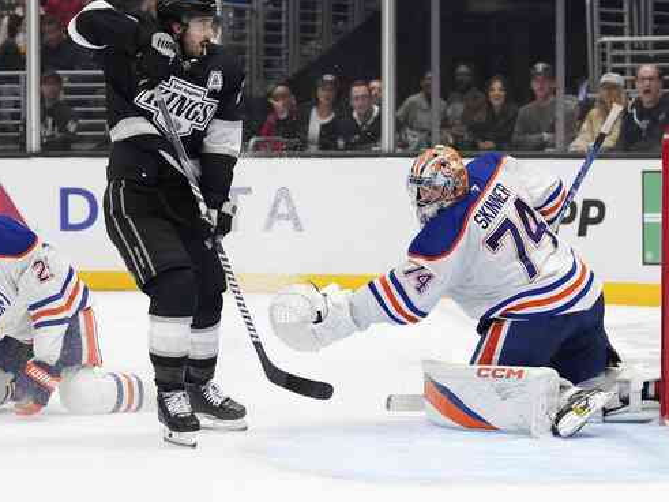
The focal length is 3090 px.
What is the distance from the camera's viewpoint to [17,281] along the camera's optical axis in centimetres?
807

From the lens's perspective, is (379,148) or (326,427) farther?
(379,148)

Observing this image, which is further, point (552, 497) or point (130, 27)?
point (130, 27)

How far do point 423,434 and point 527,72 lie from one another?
808cm

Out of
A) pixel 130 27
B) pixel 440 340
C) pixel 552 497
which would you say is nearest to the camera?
pixel 552 497

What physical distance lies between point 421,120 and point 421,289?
805 centimetres

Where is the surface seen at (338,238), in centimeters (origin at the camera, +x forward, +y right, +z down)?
(1516, 2, -6)

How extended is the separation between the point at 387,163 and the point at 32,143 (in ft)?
6.77

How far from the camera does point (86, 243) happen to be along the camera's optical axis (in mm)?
15696

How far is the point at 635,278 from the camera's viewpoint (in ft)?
46.7

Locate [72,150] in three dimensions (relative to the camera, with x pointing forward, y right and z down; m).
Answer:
(15.96, -1.35, -0.52)

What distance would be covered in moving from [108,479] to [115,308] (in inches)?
289

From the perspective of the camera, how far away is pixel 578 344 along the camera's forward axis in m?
7.96

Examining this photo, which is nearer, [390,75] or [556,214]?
[556,214]

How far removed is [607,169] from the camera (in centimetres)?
1440

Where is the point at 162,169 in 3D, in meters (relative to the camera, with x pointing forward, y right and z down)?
(7.73, -0.43, -0.20)

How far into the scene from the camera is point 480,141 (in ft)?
50.7

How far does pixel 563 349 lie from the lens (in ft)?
26.2

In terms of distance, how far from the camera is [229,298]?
576 inches

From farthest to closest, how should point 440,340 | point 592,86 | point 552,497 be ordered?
point 592,86 > point 440,340 > point 552,497

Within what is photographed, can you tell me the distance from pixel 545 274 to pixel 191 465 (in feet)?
4.21

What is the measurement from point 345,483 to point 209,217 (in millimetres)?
1595

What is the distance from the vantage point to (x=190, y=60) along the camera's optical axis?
7577 millimetres
